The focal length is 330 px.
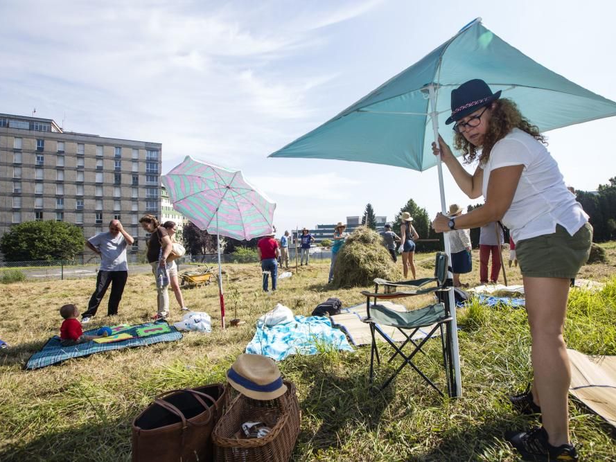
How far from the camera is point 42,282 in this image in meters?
12.5

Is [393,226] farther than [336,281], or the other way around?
[393,226]

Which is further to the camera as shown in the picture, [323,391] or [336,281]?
[336,281]

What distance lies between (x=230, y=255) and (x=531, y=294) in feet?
79.6

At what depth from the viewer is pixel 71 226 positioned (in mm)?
48085

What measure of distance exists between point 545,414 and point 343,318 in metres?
3.30

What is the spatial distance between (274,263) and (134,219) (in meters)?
63.6

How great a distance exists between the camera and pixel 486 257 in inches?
255

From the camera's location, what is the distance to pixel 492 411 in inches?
83.9

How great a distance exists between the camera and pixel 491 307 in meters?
4.06

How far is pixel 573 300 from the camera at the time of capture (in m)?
3.83

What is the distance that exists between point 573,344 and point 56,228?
178 ft

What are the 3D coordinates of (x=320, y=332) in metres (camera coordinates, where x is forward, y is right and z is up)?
(3.93, 0.15, -1.20)

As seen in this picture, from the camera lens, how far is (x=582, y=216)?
1.59 metres

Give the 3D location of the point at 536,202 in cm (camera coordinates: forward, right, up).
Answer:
(162, 114, 14)

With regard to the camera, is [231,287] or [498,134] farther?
[231,287]

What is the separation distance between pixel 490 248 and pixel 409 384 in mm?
4873

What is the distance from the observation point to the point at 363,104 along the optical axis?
2.55 metres

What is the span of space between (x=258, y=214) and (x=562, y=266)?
15.2 feet

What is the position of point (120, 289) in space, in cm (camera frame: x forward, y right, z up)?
(614, -338, -105)

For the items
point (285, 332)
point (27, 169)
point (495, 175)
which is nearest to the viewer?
point (495, 175)

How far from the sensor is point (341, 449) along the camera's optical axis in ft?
6.49

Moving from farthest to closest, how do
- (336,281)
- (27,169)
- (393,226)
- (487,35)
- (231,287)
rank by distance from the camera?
1. (27,169)
2. (393,226)
3. (231,287)
4. (336,281)
5. (487,35)
